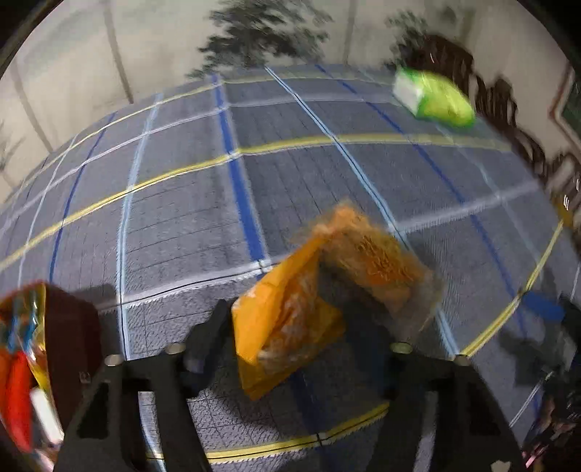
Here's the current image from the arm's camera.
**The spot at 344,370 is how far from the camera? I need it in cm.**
About 10.9cm

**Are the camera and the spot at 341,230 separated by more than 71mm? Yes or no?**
Yes

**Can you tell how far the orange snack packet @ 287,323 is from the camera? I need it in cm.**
About 9.0cm

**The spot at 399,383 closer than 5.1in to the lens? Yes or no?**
Yes

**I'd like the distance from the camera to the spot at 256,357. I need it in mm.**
About 84mm

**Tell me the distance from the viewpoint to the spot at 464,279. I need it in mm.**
About 137mm

